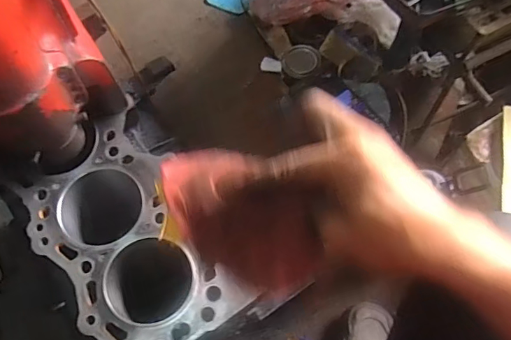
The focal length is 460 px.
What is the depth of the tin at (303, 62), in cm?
80.5
